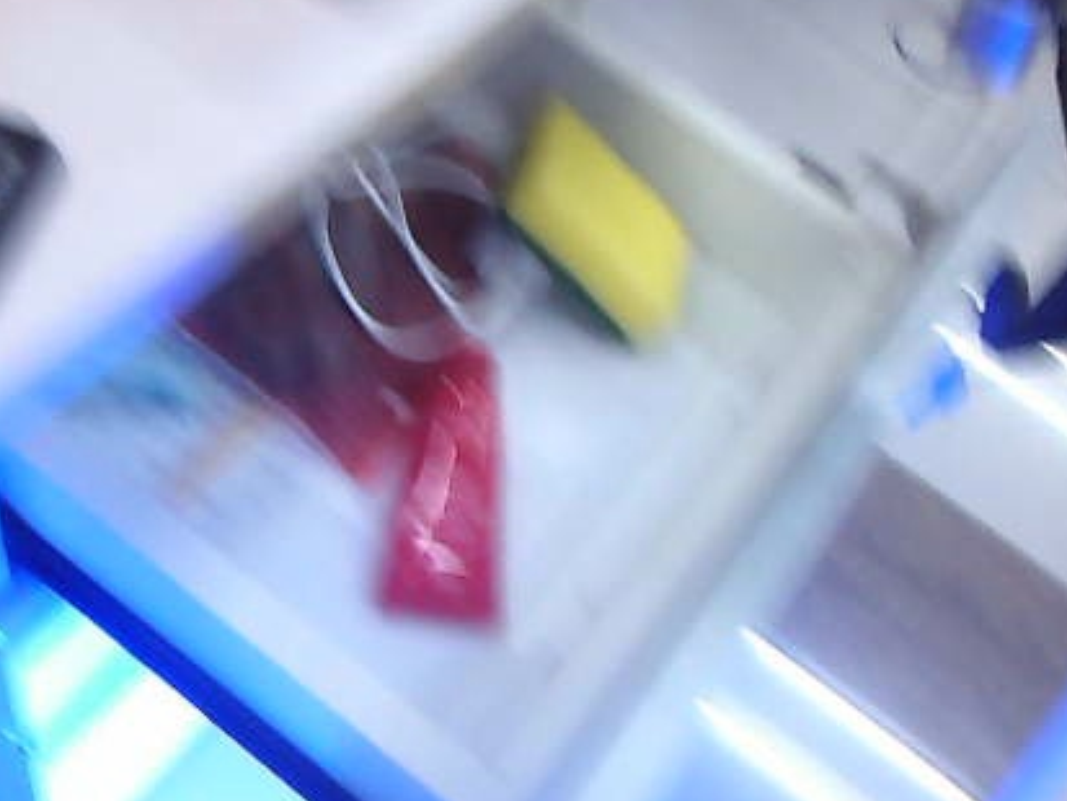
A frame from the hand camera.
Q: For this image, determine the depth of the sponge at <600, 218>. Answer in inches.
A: 21.2 inches.
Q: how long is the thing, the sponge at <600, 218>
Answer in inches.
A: 4.3 inches.
